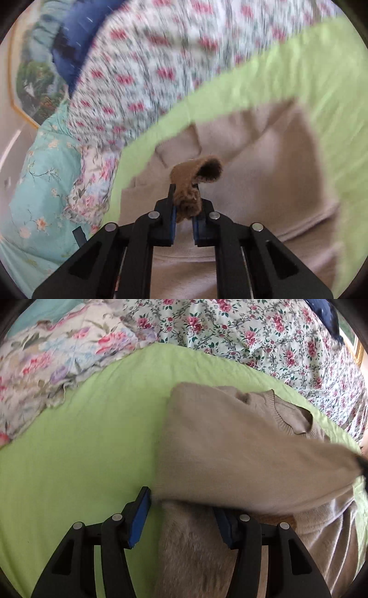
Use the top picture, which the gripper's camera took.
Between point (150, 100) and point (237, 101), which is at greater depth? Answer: Point (150, 100).
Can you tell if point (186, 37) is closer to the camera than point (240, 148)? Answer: No.
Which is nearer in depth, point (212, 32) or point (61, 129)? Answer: Point (212, 32).
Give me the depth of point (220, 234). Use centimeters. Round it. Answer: 6 cm.
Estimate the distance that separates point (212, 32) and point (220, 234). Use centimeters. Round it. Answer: 37 cm.
